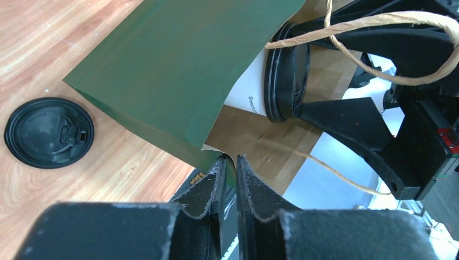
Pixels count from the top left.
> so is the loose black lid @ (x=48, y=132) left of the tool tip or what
yes
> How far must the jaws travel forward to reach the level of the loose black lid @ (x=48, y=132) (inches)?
4.3 inches
